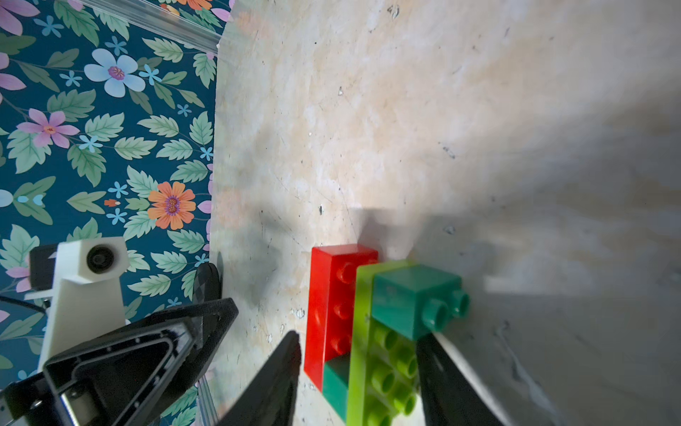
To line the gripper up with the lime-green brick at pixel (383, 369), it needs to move 12 millimeters to the right.
